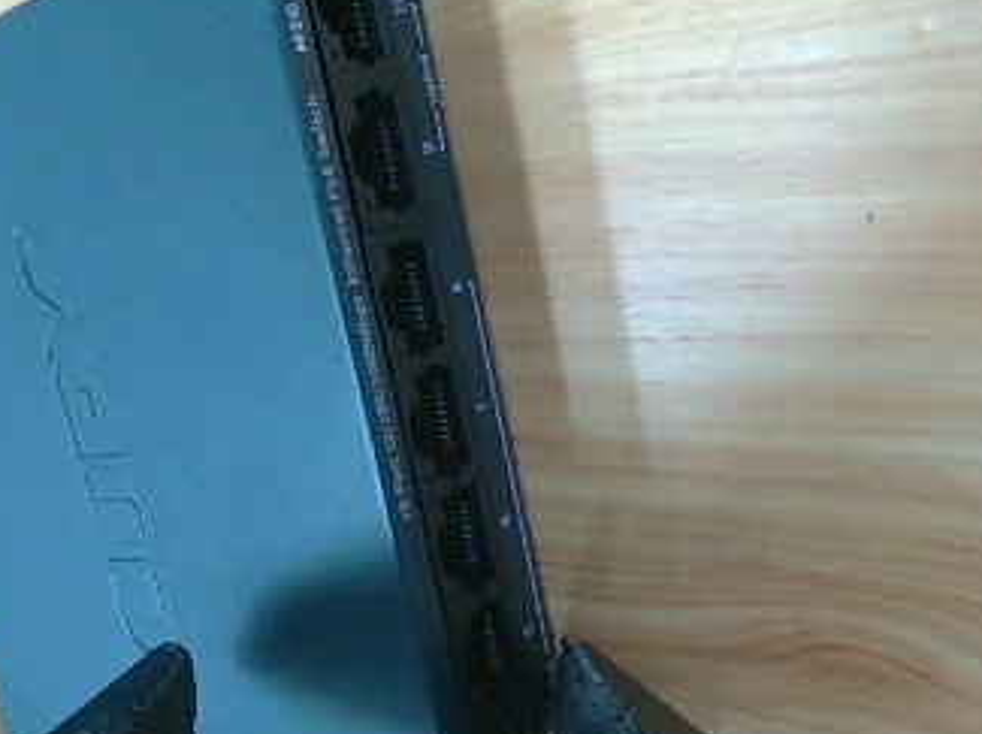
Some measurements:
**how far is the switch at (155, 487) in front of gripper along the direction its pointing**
0.7 inches.

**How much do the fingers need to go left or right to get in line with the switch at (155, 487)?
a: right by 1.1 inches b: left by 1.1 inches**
b

